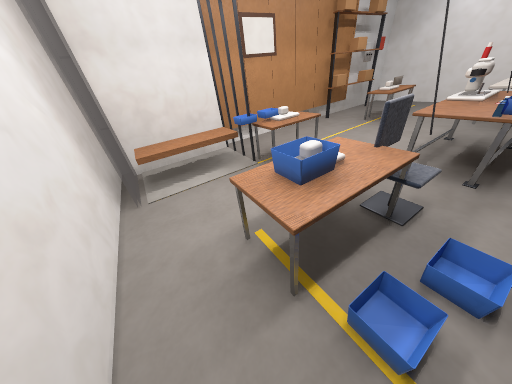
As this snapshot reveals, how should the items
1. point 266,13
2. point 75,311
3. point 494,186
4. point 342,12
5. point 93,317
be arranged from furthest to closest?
point 342,12 > point 266,13 > point 494,186 > point 93,317 > point 75,311

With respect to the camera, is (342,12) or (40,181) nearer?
(40,181)

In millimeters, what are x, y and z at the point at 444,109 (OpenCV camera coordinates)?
(2555, -1118, 2439)

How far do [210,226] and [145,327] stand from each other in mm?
1106

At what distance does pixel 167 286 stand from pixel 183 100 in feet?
11.953

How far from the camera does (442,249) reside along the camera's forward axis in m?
1.489

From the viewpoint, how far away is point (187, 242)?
2.079 meters

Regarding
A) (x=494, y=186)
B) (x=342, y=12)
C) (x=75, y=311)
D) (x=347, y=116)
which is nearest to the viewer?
(x=75, y=311)

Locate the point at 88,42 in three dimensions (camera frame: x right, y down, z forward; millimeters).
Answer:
(-2635, -2352, 2831)

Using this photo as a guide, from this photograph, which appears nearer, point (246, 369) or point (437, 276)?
point (246, 369)

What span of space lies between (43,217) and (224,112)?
406.6 centimetres

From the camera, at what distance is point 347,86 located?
654.7cm

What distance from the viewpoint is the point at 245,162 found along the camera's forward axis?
379.0 centimetres

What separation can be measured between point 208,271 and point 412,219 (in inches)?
88.46

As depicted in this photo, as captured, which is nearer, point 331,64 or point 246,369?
point 246,369

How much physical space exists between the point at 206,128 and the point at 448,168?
458.0cm

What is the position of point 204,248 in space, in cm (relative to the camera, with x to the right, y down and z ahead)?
(-56.5, 62.0, 197.5)

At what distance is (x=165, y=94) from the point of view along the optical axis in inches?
142.84

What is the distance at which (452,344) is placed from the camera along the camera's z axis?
1109 millimetres

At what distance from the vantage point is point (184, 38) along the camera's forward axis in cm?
343.4

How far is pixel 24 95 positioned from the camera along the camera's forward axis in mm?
1589

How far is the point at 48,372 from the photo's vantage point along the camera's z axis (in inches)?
31.77

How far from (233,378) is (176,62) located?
15.139 feet
